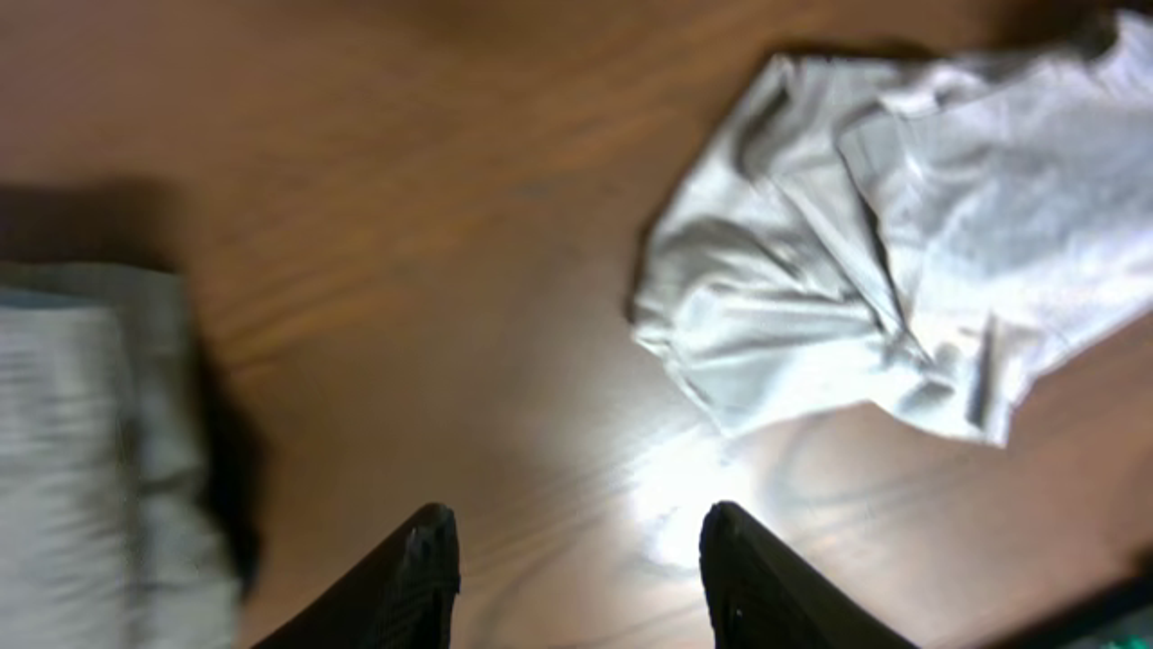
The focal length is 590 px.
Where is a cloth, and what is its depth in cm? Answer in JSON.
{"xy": [898, 253], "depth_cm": 31.7}
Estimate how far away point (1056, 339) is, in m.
0.33
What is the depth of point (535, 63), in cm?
30.5
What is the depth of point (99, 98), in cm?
30.9
